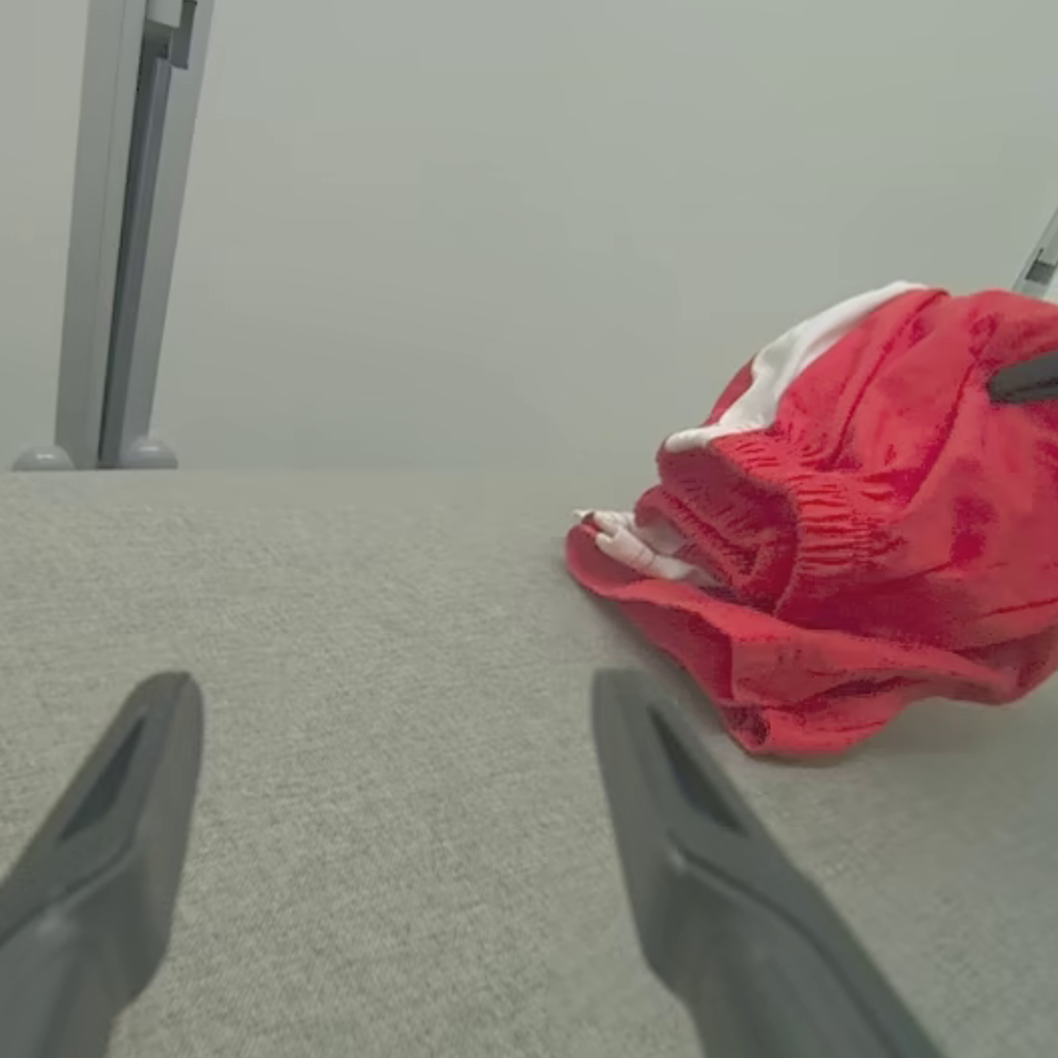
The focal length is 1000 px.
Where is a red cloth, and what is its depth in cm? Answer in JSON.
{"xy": [926, 527], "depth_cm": 27.8}
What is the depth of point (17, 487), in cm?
32.0
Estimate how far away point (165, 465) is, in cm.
68.1
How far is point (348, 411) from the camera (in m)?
0.747
